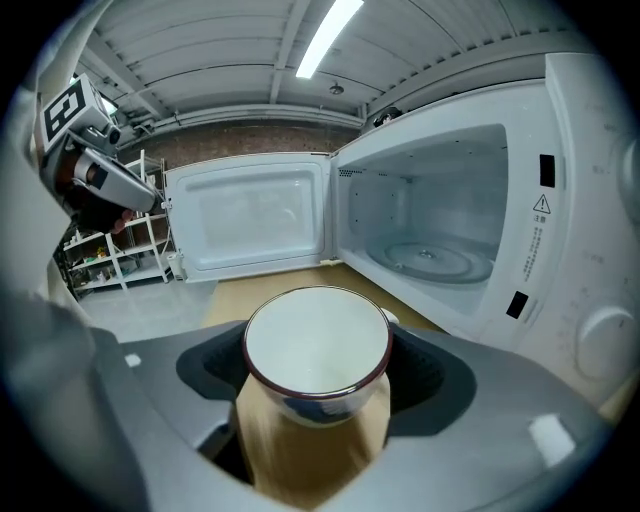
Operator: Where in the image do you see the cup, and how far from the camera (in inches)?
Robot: (317, 350), 2.4 in
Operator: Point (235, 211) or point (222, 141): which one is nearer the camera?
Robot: Point (235, 211) is nearer the lens.
